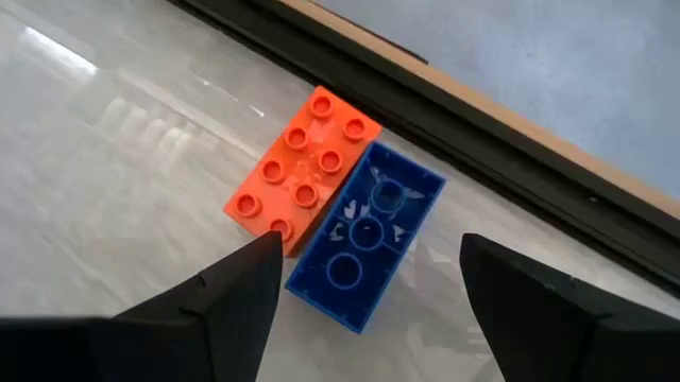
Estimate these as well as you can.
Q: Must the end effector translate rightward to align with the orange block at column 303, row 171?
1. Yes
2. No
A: 2
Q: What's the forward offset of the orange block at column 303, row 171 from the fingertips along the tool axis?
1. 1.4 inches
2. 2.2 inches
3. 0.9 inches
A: 1
